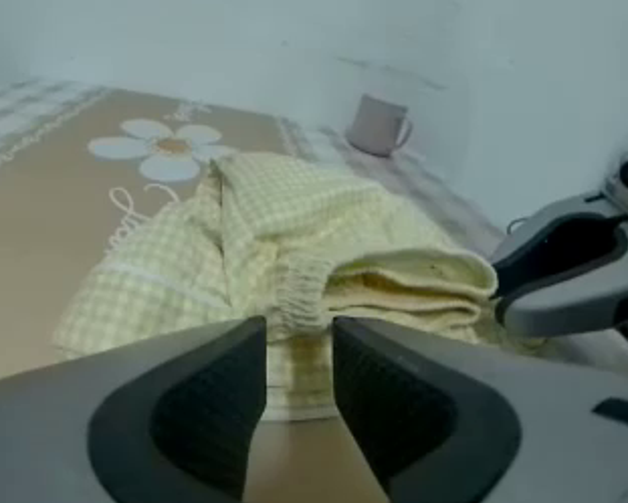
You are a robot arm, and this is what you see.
| distance camera to the surface at (75, 53) | 371 mm |
| the surface at (309, 439) camera range | 128 mm |
| lens-to-surface at (174, 162) distance | 286 mm |
| the surface at (435, 57) z distance from camera | 509 mm |
| which farther the surface at (408, 215) vs the surface at (239, 57) | the surface at (239, 57) |
| depth at the surface at (259, 439) | 123 mm |
| the surface at (435, 57) to the surface at (75, 53) straight line | 698 mm |
